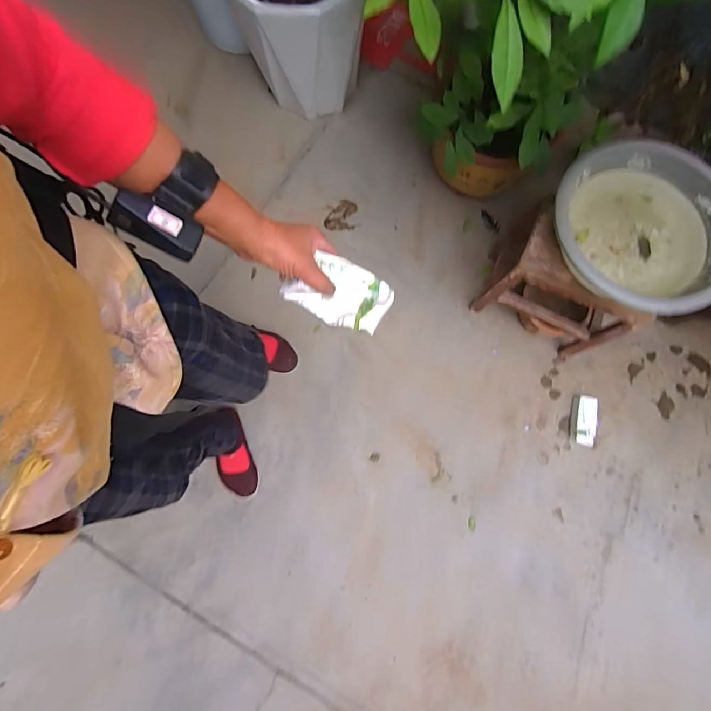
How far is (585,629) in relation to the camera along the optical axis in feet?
3.53

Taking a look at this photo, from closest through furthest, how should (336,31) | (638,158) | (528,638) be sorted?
(638,158) < (336,31) < (528,638)

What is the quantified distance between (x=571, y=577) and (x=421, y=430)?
20.46 inches

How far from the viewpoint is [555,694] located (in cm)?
104.7

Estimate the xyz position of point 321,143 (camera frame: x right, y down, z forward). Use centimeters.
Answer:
(-10.5, -68.8, 134.2)

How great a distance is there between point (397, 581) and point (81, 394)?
3.352ft

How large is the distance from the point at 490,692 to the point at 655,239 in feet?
3.59

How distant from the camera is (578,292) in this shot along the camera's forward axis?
84.6cm

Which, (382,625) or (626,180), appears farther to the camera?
(382,625)

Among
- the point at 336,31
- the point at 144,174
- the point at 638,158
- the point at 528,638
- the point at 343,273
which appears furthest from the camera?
the point at 528,638

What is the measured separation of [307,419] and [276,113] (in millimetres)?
1005

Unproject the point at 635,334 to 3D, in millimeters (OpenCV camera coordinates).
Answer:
(814, -62, 1181)

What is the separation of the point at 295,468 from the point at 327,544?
205mm

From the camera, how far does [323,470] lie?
1.16m

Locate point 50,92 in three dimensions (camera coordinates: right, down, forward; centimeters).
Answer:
(-20.7, -18.1, 29.5)

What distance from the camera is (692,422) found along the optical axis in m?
1.12

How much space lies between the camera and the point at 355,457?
1.16m

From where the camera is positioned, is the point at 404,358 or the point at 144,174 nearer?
the point at 144,174

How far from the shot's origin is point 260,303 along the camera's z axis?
1.20m

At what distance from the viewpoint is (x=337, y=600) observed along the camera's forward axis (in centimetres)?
109.7

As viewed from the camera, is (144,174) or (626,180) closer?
(144,174)

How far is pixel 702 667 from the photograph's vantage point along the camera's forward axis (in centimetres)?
104.1

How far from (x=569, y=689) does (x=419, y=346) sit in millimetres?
903
